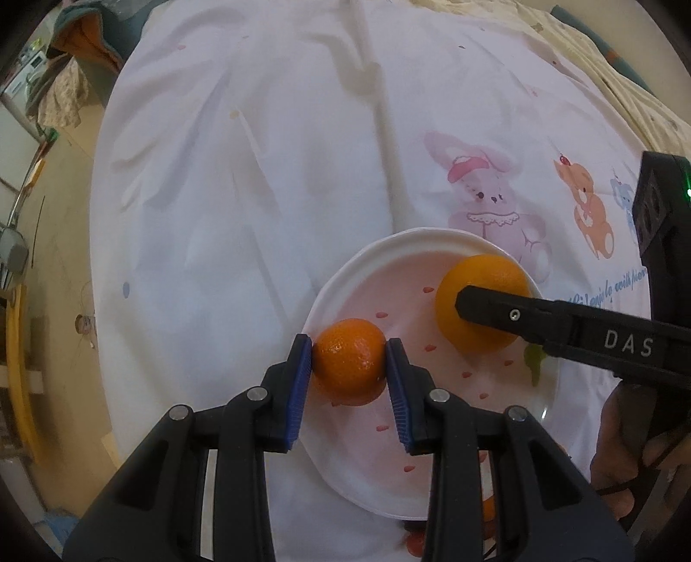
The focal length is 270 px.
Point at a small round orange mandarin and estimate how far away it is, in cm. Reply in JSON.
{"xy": [349, 360], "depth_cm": 10.9}
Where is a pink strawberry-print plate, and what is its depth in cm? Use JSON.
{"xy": [345, 277], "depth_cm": 15.4}
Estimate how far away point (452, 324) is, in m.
0.145
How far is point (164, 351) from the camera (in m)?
0.121
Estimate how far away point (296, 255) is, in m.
0.166
